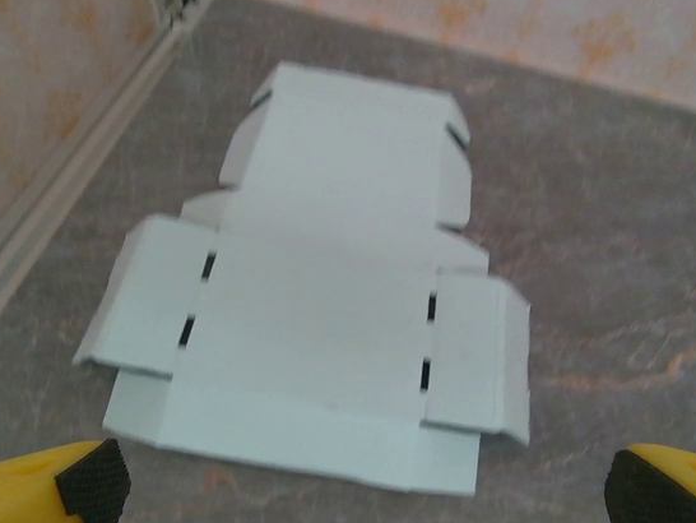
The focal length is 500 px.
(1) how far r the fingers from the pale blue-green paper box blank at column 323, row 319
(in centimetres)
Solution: About 21.9cm straight-line.
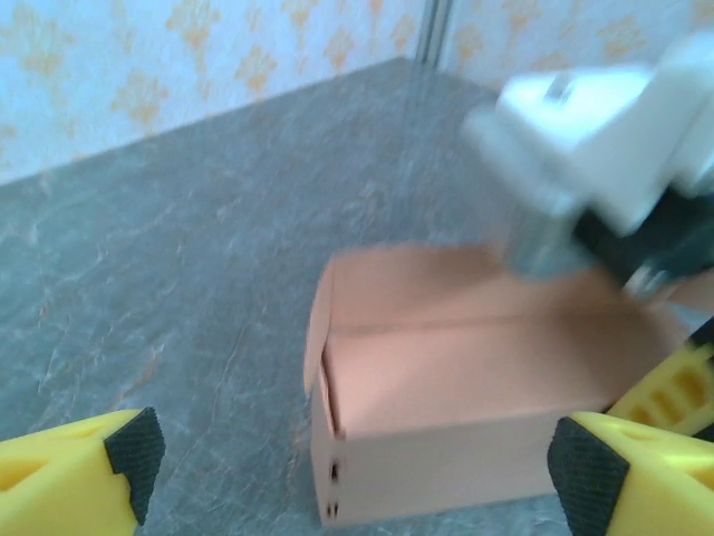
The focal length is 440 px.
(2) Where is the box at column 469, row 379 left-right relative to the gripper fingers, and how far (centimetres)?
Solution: Approximately 4.0cm to the right.
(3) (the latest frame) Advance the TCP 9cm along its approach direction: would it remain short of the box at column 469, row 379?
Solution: no
